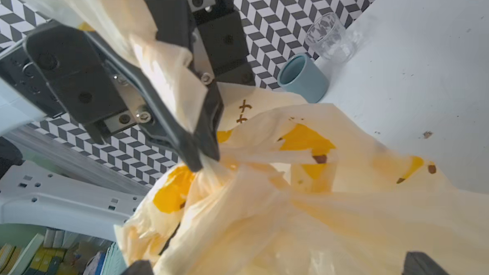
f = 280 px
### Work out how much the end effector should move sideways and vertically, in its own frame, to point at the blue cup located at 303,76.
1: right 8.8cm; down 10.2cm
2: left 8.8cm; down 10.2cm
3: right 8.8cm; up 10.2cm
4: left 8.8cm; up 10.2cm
1

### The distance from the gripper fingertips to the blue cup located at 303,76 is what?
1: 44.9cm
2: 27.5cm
1

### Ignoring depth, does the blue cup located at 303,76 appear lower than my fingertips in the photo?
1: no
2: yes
1

